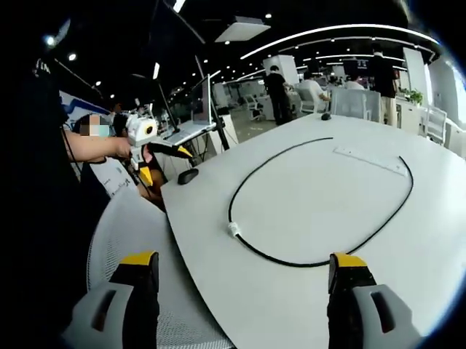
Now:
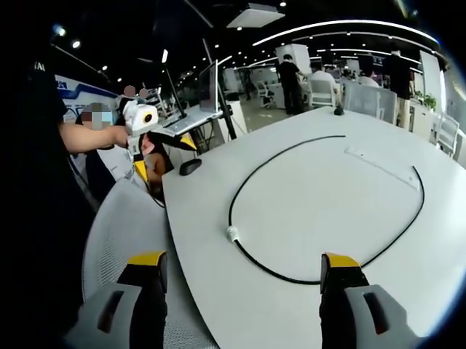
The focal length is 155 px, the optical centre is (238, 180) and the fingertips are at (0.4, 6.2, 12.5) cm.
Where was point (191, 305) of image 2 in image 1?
[198, 298]
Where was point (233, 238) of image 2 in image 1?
[234, 233]
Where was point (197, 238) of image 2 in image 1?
[199, 236]
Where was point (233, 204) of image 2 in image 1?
[232, 204]
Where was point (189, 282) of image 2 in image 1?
[194, 276]
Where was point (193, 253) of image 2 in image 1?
[196, 250]
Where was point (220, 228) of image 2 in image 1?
[221, 225]
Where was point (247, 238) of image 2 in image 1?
[248, 232]
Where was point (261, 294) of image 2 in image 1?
[265, 281]
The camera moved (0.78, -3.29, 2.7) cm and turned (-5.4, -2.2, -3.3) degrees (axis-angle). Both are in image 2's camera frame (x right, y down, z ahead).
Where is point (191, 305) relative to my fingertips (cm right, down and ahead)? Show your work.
Same point in image 1: (198, 298)
Lens distortion: too large to triangulate
Depth ≈ 19.6 cm
Right of the camera ≈ -8.3 cm
Down from the camera ≈ 21.8 cm
Offset = (right, down, depth) - fingertips = (-8.3, 21.8, 19.6) - (0.4, 6.2, 12.5) = (-8.7, 15.6, 7.1) cm
Is that point where the fingertips would close? no
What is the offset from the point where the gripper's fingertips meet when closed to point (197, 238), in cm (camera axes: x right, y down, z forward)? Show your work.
Same point in image 1: (199, 236)
Lens distortion: small
Without the rotation = (199, 236) rotated by (5.4, 2.2, 3.3) degrees = (204, 218)
Parallax in y = 218 - 238 = -20 px
Pixels from centre = 218 - 180 = 38 px
Depth = (focal length × move down - pixels from centre × move ahead) / parallax = (155 × (-3.29) - 38 × 2.7) / (-20) = (-509.95 - 102.6) / (-20) = -612.55 / (-20) = 30.6 cm
Right of the camera ≈ -8.8 cm
Down from the camera ≈ 12.3 cm
Offset = (right, down, depth) - fingertips = (-8.8, 12.3, 30.6) - (0.4, 6.2, 12.5) = (-9.2, 6.1, 18.1) cm
Is that point where the fingertips would close? no
